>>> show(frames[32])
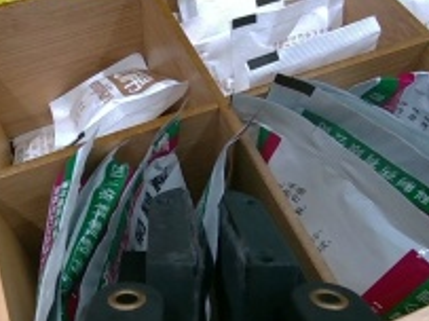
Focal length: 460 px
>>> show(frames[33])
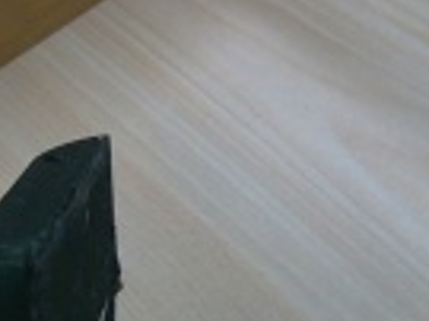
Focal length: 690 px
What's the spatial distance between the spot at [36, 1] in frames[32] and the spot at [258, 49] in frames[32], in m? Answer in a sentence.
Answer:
The distance of the spot at [36, 1] in frames[32] from the spot at [258, 49] in frames[32] is about 0.079m.
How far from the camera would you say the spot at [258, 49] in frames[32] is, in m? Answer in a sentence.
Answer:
By my estimate, the spot at [258, 49] in frames[32] is 0.166m from the camera.
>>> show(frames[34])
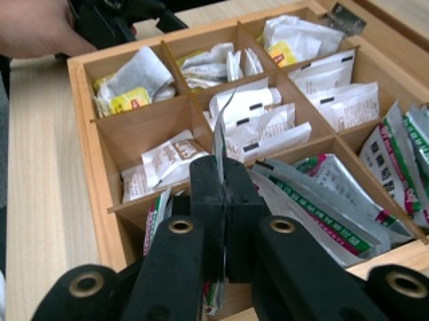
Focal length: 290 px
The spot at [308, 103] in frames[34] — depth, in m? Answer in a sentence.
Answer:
The spot at [308, 103] in frames[34] appears at a camera distance of 0.199m.
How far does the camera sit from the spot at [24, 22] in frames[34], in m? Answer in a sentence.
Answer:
The spot at [24, 22] in frames[34] has a depth from the camera of 0.257m.
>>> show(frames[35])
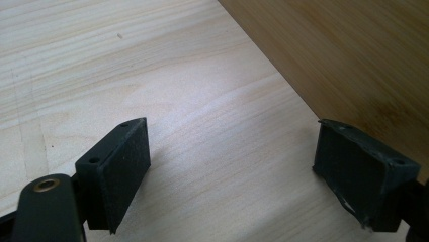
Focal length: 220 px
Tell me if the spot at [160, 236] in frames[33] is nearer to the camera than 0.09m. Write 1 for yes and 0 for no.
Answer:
0
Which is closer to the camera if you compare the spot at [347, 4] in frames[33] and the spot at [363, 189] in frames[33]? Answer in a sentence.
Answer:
Of the spot at [347, 4] in frames[33] and the spot at [363, 189] in frames[33], nearest the camera position is the spot at [363, 189] in frames[33].
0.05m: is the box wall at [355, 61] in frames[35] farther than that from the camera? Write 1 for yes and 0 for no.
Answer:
1
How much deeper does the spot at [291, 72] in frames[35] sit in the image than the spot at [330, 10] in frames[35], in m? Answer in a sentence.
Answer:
The front-to-back separation from the spot at [330, 10] in frames[35] back to the spot at [291, 72] in frames[35] is 0.038m.
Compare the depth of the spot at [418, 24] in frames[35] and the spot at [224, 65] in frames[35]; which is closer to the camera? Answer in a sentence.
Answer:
Checking the spot at [418, 24] in frames[35] against the spot at [224, 65] in frames[35], the one with less depth is the spot at [418, 24] in frames[35].
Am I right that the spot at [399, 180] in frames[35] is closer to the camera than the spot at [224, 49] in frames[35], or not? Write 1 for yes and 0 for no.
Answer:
1
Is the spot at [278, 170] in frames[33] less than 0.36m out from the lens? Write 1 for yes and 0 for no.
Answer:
1
